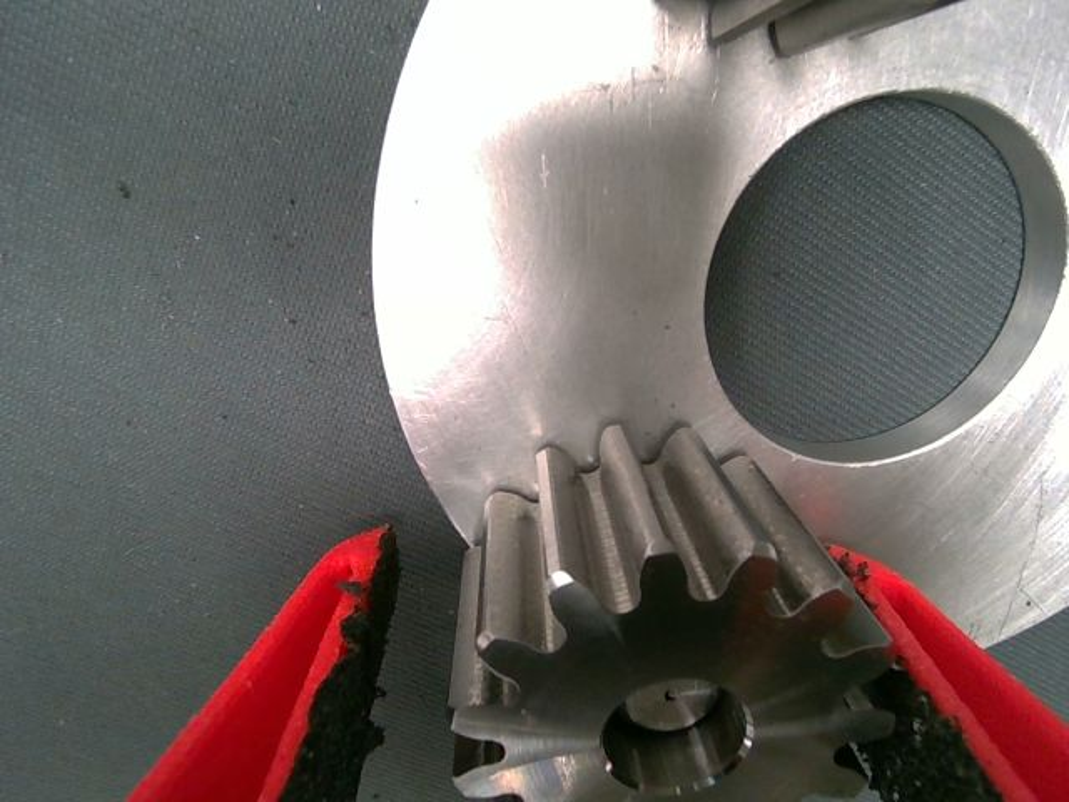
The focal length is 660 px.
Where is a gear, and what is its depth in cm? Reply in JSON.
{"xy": [662, 642], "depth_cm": 6.8}
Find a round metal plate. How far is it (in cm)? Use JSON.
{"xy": [573, 149], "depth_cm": 8.0}
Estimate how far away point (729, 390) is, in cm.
9.8
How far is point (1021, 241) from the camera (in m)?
0.095
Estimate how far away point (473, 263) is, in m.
0.084
